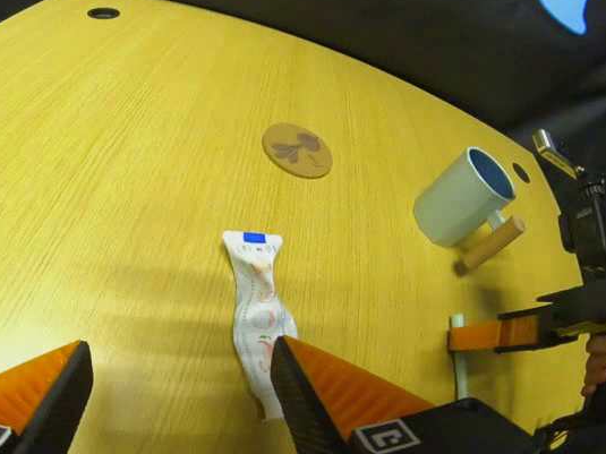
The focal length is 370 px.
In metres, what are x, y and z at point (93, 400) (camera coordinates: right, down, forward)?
(-0.112, 0.121, 0.165)

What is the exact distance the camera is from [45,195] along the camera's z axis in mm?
222

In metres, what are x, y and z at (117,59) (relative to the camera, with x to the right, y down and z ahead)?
(-0.217, -0.238, 0.360)

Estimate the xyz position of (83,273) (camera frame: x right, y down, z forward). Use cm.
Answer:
(-14.2, 3.8, 20.6)

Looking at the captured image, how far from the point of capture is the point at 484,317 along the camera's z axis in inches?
14.29

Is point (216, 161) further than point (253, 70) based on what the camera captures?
No

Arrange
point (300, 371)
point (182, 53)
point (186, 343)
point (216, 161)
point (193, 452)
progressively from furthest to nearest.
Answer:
point (182, 53), point (216, 161), point (186, 343), point (193, 452), point (300, 371)

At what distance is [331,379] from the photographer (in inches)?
4.79

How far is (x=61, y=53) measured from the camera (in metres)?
0.325

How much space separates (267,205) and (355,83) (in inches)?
15.10

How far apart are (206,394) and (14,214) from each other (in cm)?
20.0

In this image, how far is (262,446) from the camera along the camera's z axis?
0.642 feet

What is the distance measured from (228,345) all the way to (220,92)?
326mm

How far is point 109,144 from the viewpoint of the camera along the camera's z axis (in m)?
0.278

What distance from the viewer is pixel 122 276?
219 mm

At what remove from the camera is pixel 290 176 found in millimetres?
352

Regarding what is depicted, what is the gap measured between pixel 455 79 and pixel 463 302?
56.8 cm

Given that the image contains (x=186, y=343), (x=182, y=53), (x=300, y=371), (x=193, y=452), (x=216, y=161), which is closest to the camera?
(x=300, y=371)

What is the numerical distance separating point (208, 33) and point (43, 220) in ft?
1.487

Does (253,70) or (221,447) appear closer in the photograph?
(221,447)

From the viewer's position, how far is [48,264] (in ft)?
0.644

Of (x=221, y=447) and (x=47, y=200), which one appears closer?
(x=221, y=447)

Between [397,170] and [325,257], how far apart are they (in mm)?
198
